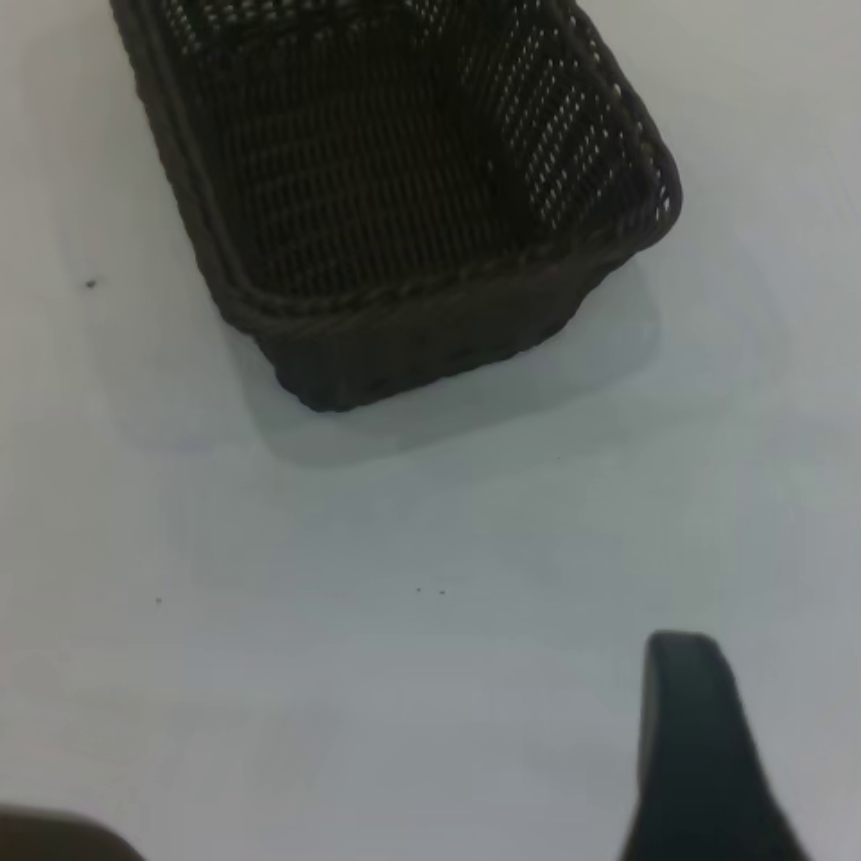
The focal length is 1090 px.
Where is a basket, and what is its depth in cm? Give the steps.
Pixel: (420, 350)
Opposite edges: (183, 221), (624, 75)
Size in the image = sqrt((624 - 183)^2 + (221 - 75)^2) = 465 px
True size: about 18.9 cm
Distance from the camera = focal length * true size / size in the image = 1090 * 18.9 / 465 = 44.3 cm
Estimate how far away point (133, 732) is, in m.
0.42
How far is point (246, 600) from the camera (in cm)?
45.2
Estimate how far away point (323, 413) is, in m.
0.50
